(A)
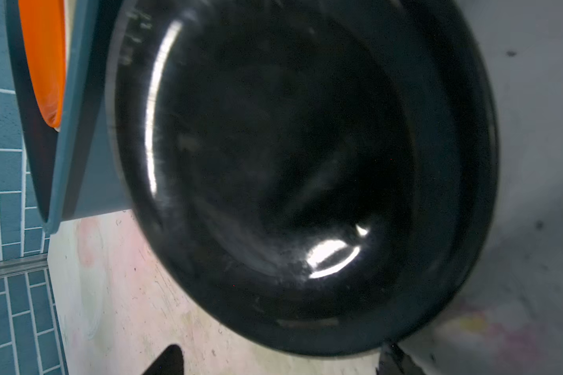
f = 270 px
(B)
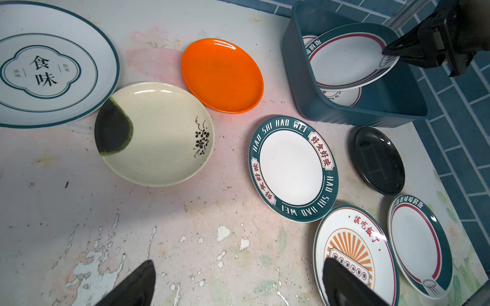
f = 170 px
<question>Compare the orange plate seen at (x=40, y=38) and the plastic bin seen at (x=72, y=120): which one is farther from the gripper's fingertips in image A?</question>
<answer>the orange plate</answer>
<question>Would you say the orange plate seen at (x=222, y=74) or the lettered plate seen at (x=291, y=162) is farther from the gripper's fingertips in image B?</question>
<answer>the orange plate</answer>
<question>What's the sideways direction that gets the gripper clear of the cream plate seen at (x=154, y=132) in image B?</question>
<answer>right</answer>
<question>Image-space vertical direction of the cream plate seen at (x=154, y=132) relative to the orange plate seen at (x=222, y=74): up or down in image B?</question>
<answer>down</answer>
